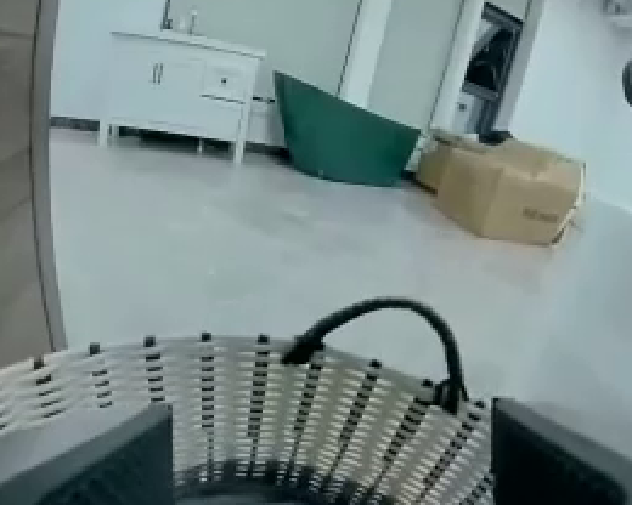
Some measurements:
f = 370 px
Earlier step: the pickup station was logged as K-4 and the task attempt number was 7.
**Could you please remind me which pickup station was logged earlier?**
The pickup station was logged as K-4.

**How far from the camera would you say the white sideboard near (183, 83) is?**
The depth is 216 cm.

**the spot at pixel (185, 146) or the spot at pixel (567, 146) nearer to camera**
Looks like the spot at pixel (185, 146).

**What's the length of the vector from the spot at pixel (567, 146) to the white sideboard near (183, 83)?**
Somewhere around 417 cm.

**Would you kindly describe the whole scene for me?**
The view looks across a pale, smooth floor in a bright room, with a black and white woven basket in the foreground between two dark gripper jaws. Along the far side are a white cabinet, a dark green tub-shaped object and brown cardboard boxes. A doorway or opening with dark items inside is visible behind the boxes.

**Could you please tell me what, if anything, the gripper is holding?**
The gripper doesn't appear to be holding anything, as its jaws are wide apart with a woven basket in view between them.

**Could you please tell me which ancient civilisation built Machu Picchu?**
Machu Picchu was built by the Inca civilisation in the fifteenth century.

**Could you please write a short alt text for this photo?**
A gripper's view of a woven basket in a bright room, with a white cabinet, a green tub-shaped object and cardboard boxes in the background.

**How do the spot at pixel (582, 355) and the spot at pixel (470, 142) compare, which is closer to the camera?**
The spot at pixel (582, 355) is the nearer one.

